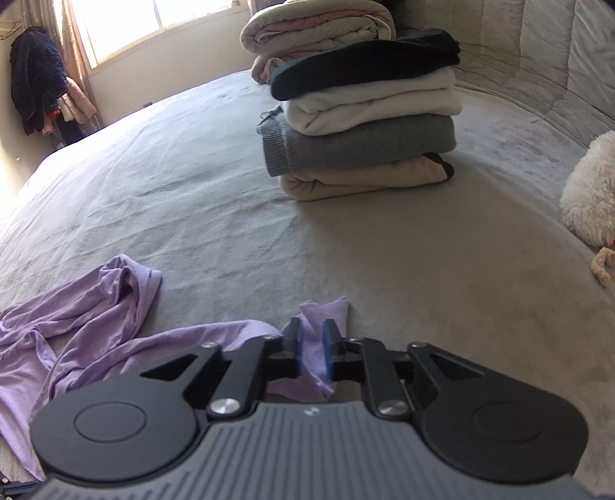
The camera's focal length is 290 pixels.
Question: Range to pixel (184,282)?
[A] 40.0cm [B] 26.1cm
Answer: [B] 26.1cm

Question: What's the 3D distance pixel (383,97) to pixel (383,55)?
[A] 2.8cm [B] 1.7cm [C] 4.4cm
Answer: [C] 4.4cm

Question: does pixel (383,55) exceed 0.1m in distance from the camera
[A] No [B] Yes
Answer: [B] Yes

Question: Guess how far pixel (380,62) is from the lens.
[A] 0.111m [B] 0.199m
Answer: [B] 0.199m

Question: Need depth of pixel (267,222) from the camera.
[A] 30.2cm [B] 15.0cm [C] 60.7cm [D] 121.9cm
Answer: [A] 30.2cm

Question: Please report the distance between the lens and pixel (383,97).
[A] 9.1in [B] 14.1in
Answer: [A] 9.1in

